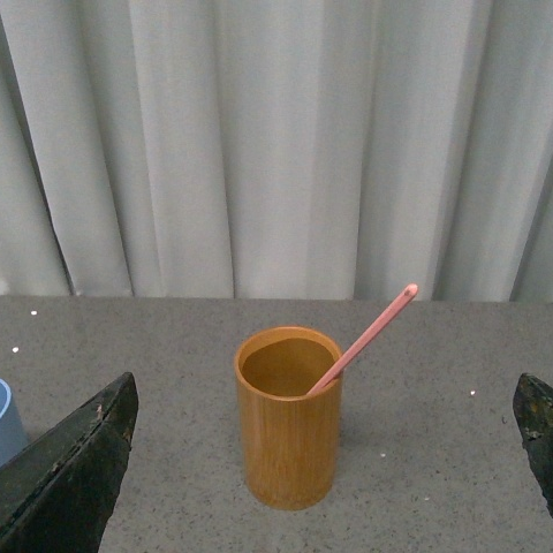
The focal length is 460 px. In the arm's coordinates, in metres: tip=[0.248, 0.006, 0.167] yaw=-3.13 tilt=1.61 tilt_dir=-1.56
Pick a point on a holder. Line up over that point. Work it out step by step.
Holder: pixel (288, 415)
Spot straight below the gripper: below the picture
Gap right in the picture ~ -0.007 m
Gap up in the picture ~ 0.160 m
Picture right, in the arm's axes = (cos(yaw), sin(yaw)) = (cos(-3.13), sin(-3.13)) = (-1.000, -0.012)
Picture up, in the arm's axes = (-sin(yaw), cos(yaw)) = (0.012, -1.000)
Move = gap right * picture right + gap up * picture up = -0.007 * (-1.000, -0.012) + 0.160 * (0.012, -1.000) = (0.009, -0.160) m
New position = tip + move = (0.248, 0.006) + (0.009, -0.160) = (0.257, -0.154) m
Length of the move = sqrt(0.009**2 + (-0.160)**2) = 0.160 m
Lined up before the move (within 0.02 m)? 0.160 >= 0.02, so no
